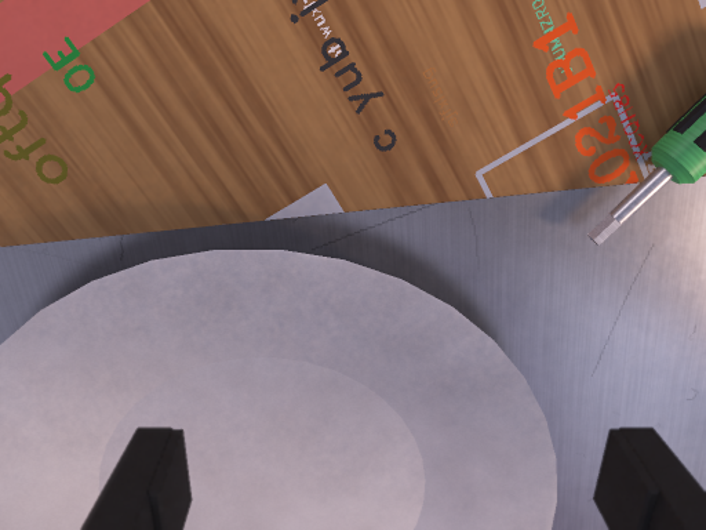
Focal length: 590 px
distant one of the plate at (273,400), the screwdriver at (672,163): plate
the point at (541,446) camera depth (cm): 22.1
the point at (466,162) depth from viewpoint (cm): 19.9
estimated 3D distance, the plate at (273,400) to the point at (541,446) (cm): 10.2
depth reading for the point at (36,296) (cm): 20.8
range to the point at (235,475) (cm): 23.8
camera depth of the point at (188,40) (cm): 18.0
